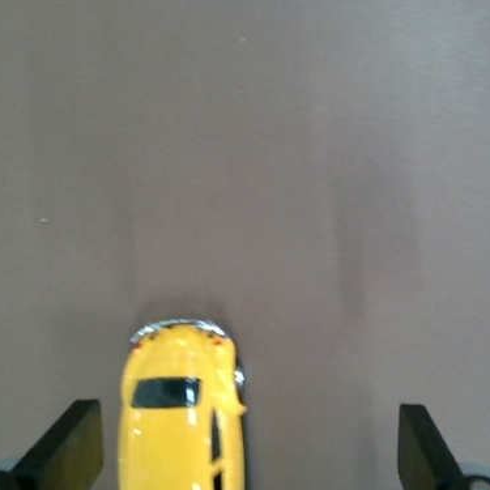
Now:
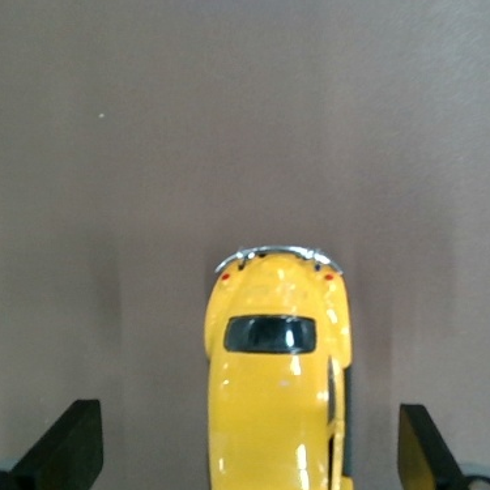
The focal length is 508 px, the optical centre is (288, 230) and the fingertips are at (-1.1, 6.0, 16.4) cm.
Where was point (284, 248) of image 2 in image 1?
[188, 321]
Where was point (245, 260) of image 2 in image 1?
[155, 332]
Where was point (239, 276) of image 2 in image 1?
[149, 346]
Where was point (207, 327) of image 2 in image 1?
[123, 387]
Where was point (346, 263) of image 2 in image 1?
[242, 329]
